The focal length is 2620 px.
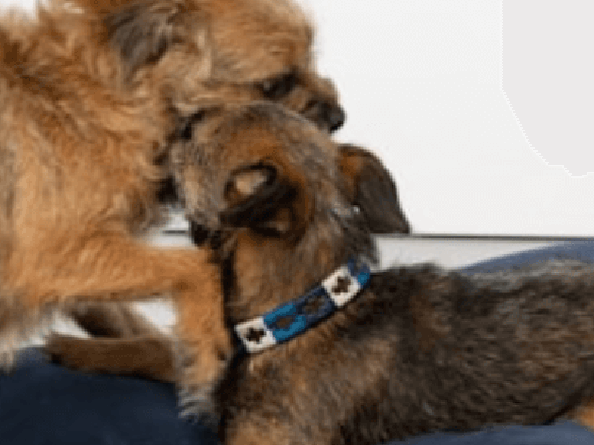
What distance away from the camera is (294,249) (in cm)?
448

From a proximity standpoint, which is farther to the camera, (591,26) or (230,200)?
(591,26)

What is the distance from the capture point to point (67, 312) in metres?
5.02

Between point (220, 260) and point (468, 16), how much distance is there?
4382mm

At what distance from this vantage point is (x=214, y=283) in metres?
4.63

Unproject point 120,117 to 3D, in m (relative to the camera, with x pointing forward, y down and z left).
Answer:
(4.88, -0.20, 0.33)

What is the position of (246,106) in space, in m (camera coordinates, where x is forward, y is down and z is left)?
(4.52, -0.20, 0.09)

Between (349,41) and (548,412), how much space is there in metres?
4.45

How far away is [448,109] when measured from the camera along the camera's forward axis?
350 inches

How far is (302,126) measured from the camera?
4.51m

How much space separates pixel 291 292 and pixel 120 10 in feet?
2.39

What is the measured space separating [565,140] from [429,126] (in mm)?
462

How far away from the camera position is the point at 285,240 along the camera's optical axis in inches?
176

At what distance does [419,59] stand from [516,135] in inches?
16.4

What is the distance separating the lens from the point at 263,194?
4.37m

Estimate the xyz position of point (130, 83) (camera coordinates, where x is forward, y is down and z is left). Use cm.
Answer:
(488, -26, 31)

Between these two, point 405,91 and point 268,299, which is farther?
point 405,91

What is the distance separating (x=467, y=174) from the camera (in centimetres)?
893

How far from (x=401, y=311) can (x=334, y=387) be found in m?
0.19

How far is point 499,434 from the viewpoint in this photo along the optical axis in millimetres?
4161
